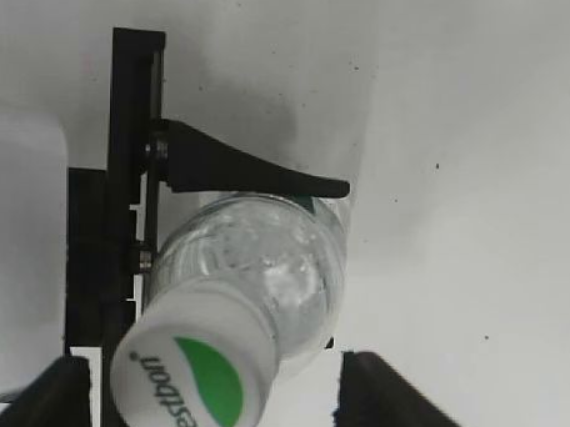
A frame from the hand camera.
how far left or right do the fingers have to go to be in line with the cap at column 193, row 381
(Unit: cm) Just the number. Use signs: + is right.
-0.4

